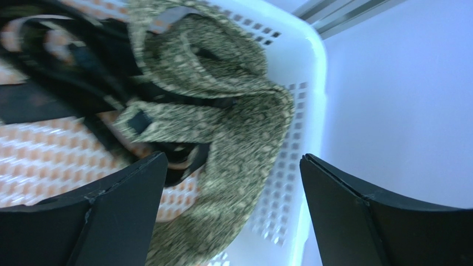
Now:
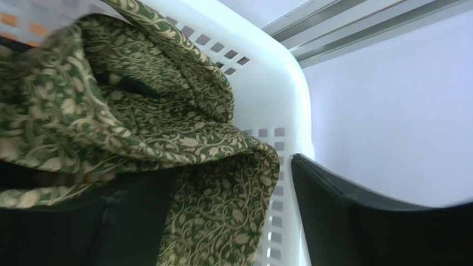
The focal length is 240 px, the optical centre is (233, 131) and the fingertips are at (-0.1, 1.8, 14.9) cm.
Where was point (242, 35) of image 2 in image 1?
[273, 17]
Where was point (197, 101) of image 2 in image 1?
[245, 63]
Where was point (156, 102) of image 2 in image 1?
[219, 63]
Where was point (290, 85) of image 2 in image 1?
[310, 50]
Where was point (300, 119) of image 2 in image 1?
[316, 75]
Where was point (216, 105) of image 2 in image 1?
[255, 65]
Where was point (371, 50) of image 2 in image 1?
[374, 19]
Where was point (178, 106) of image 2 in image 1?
[233, 66]
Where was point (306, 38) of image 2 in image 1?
[324, 14]
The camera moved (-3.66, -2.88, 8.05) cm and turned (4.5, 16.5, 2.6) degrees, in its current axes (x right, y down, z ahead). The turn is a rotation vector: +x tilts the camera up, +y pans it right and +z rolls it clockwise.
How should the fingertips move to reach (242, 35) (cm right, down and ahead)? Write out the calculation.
Same point in image 1: (273, 17)
Lens distortion: small
With the camera's turn undone = (273, 17) rotated by (-4.5, -16.5, -2.6) degrees = (199, 40)
Shift in x = 199 - 242 = -43 px
Pixels from centre = 199 - 233 = -34 px
Depth = (focal length * move right - pixels from centre * move ahead) / shift = (240 * (-3.66) - (-34) * 8.05) / (-43) = (-878.4 - (-273.7)) / (-43) = -604.7 / (-43) = 14.1 cm
Right of the camera = (x - centre x) * depth / focal length = (242 - 233) * 14.1 / 240 = 0.5 cm
Down from the camera = (y - centre y) * depth / focal length = (35 - 131) * 14.1 / 240 = -5.6 cm
Offset = (right, down, depth) - fingertips = (0.5, -5.6, 14.1) - (-0.1, 1.8, 14.9) = (0.6, -7.4, -0.8) cm
Is that point where the fingertips would close? no
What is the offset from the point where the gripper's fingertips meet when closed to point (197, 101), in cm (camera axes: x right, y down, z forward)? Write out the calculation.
Same point in image 1: (245, 63)
Lens distortion: small
With the camera's turn undone = (245, 63) rotated by (-4.5, -16.5, -2.6) degrees = (172, 83)
Shift in x = 172 - 197 = -25 px
Pixels from centre = 172 - 233 = -61 px
Depth = (focal length * move right - pixels from centre * move ahead) / shift = (240 * (-3.66) - (-61) * 8.05) / (-25) = (-878.4 - (-491.05)) / (-25) = -387.35 / (-25) = 15.5 cm
Right of the camera = (x - centre x) * depth / focal length = (197 - 233) * 15.5 / 240 = -2.3 cm
Down from the camera = (y - centre y) * depth / focal length = (101 - 131) * 15.5 / 240 = -1.9 cm
Offset = (right, down, depth) - fingertips = (-2.3, -1.9, 15.5) - (-0.1, 1.8, 14.9) = (-2.2, -3.7, 0.6) cm
Is that point where the fingertips would close? no
